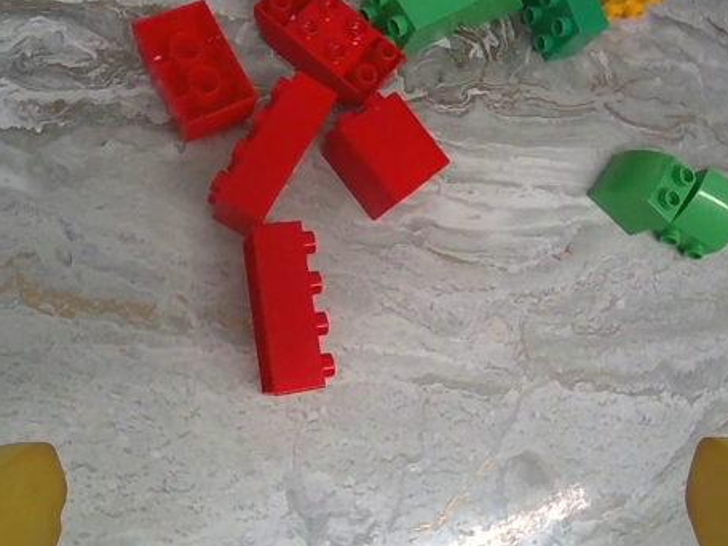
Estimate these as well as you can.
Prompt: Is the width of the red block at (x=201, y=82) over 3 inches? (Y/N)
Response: N

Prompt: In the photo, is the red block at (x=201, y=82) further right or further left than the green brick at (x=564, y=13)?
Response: left

